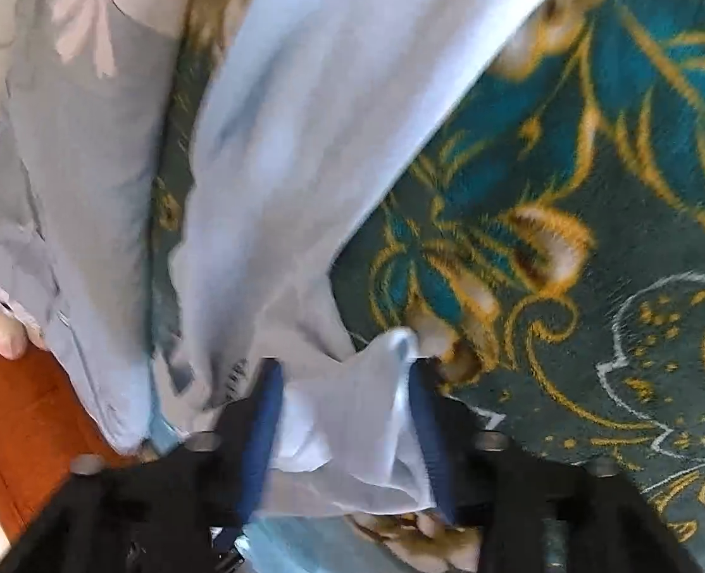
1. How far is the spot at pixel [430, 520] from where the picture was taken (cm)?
21 centimetres
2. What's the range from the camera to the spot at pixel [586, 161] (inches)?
4 inches
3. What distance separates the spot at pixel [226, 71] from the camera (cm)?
14 centimetres
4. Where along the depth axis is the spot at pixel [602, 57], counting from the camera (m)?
0.08 metres
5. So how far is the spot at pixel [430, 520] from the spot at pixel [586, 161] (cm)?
22 centimetres
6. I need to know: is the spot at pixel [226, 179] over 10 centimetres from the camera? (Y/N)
Y
